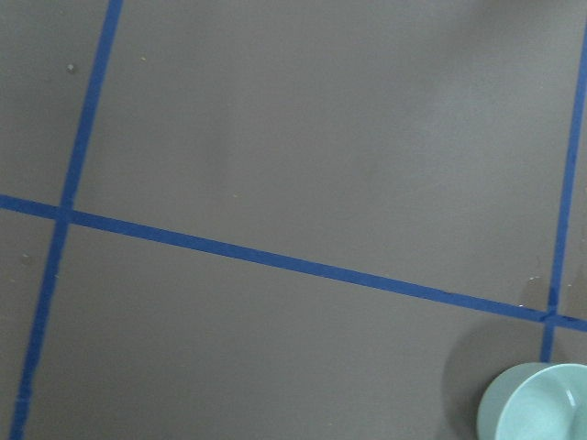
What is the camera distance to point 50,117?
319 millimetres

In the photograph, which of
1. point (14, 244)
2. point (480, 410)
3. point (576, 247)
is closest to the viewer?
point (14, 244)

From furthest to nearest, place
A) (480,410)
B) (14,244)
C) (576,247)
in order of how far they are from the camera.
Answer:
(576,247) > (480,410) > (14,244)

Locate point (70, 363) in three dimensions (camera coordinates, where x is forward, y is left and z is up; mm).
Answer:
(315, 166, -105)

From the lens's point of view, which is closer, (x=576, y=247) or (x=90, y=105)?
(x=90, y=105)

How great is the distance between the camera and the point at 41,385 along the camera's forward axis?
31.2 cm

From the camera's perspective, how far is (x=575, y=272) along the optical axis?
0.37m

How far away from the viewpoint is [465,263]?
0.36 metres

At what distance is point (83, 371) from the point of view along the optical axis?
0.32 meters

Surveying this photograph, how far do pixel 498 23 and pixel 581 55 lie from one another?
0.273ft

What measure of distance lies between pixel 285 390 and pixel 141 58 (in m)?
0.28

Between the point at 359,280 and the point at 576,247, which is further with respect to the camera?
the point at 576,247

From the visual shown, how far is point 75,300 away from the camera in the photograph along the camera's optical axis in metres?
0.32

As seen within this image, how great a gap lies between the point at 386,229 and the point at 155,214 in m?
0.18

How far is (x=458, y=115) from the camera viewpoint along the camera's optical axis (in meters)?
0.36

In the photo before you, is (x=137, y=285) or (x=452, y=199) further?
(x=452, y=199)

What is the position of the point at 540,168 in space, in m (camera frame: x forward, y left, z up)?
(0.368, -0.214, 0.046)

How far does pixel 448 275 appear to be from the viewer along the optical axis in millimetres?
354

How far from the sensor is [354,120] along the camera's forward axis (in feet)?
1.15

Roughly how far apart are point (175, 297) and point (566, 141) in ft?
1.17

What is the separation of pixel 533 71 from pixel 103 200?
1.229 ft

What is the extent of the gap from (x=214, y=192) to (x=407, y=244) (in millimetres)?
162

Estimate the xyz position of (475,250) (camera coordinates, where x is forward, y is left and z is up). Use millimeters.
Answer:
(357, -153, -24)
